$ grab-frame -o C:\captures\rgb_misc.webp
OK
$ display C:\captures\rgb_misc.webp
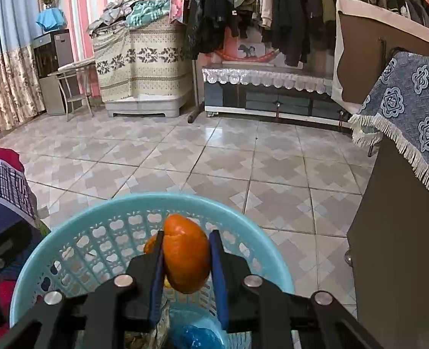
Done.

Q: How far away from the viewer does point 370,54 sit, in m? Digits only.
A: 1.100
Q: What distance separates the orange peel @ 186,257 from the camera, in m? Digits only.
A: 0.098
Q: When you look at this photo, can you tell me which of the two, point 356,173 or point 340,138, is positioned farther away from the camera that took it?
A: point 340,138
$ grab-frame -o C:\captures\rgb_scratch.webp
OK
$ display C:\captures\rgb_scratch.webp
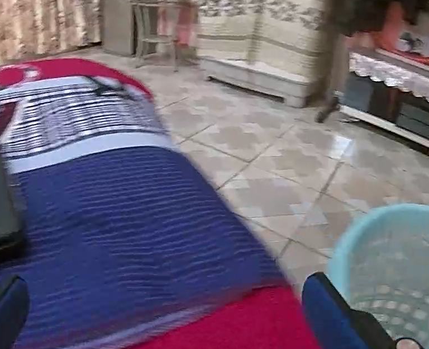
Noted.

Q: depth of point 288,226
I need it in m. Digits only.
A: 1.047
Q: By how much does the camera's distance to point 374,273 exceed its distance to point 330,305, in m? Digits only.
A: 0.228
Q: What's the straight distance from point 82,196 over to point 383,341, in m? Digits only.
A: 0.224
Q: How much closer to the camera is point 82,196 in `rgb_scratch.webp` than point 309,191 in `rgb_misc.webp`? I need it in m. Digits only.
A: 0.830
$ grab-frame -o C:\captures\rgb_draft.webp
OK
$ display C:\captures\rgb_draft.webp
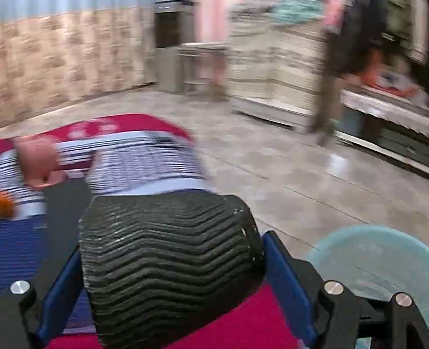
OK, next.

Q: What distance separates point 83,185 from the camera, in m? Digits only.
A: 0.342
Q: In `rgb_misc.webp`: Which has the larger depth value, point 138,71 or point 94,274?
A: point 138,71
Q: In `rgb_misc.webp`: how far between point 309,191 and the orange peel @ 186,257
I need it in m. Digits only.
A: 1.087
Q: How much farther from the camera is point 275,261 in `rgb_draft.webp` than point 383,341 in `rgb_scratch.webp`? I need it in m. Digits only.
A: 0.026
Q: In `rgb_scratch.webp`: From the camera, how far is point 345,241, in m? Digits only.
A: 0.244
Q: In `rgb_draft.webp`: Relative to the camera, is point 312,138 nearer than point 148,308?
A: no
